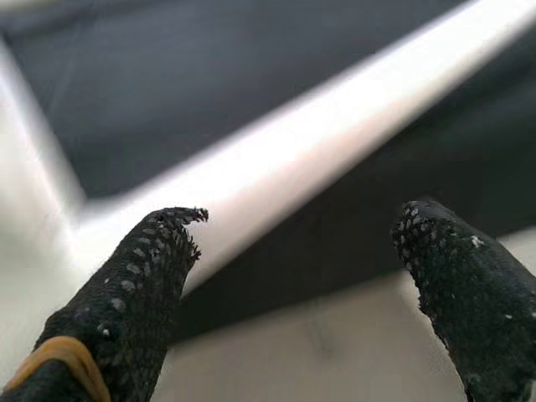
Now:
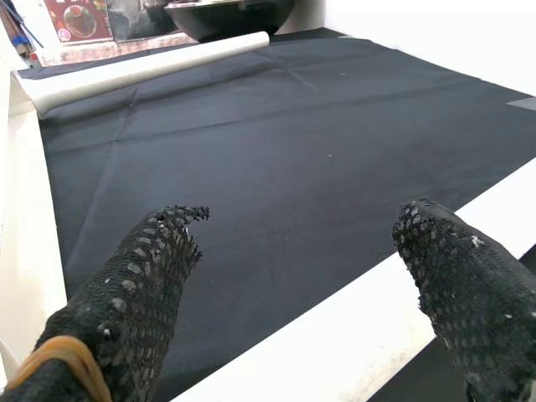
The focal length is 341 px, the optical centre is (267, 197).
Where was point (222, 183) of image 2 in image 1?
[176, 73]
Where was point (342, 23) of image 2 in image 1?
out of view
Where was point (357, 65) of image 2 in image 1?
out of view
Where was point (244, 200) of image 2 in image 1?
[198, 87]
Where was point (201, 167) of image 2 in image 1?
[154, 60]
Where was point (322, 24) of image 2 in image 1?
out of view
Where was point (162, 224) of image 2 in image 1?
on the gripper
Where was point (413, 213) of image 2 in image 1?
on the gripper
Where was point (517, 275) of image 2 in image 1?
on the gripper
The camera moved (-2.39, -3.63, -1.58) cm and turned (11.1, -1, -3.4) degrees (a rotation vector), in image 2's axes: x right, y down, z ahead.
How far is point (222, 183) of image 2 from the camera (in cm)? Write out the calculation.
Same point in image 1: (176, 73)
Lens distortion: small
Corrected for the turn = (176, 73) rotated by (-11.1, 1, 3.4) degrees = (192, 139)
Disparity in y = 139 − 183 = -44 px
Pixels from centre = 139 − 197 = -58 px
Depth = (focal length × move down − pixels from centre × move ahead) ÷ disparity = (341 × (-3.63) − (-58) × (-1.58)) ÷ (-44) = (-1237.83 − 91.64) ÷ (-44) = -1329.47 ÷ (-44) = 30.2 cm
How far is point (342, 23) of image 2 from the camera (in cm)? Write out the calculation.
Same point in image 1: out of view, so can't triangulate
Depth by eye ≈ 89.3 cm
